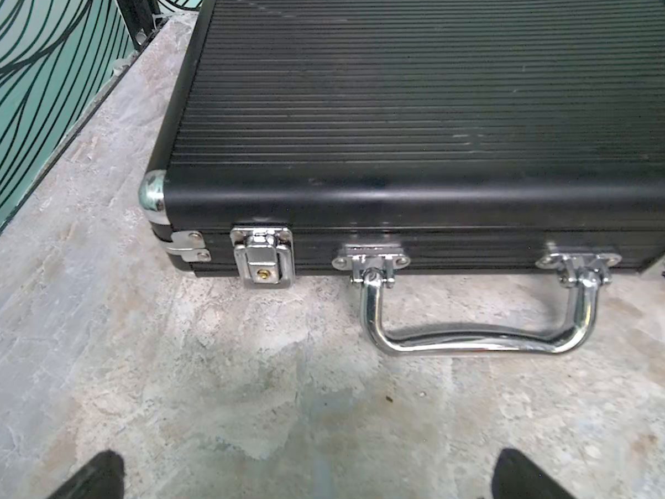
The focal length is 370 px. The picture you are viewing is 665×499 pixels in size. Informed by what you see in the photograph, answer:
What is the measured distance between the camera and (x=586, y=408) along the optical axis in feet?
0.565

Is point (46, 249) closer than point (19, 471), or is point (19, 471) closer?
point (19, 471)

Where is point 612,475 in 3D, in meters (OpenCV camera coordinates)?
(0.112, 0.085, 0.158)

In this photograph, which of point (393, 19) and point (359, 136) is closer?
point (359, 136)

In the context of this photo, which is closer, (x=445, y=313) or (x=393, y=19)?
(x=445, y=313)

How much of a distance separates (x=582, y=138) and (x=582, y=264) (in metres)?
0.053

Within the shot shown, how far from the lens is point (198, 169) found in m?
0.153

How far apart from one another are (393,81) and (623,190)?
0.109 metres

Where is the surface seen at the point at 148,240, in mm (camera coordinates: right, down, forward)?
(-109, -5, 212)

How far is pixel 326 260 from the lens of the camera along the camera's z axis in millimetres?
175

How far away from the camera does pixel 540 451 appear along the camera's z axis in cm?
16.2

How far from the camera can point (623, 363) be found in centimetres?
18.4

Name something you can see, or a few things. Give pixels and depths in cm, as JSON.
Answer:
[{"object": "black ribbed case", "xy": [472, 85], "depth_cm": 19.1}]

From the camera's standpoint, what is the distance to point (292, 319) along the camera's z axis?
190mm

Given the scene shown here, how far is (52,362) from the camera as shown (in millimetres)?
173

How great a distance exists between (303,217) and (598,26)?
0.209m

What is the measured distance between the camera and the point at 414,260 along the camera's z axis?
7.04 inches

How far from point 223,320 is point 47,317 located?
9.4 centimetres
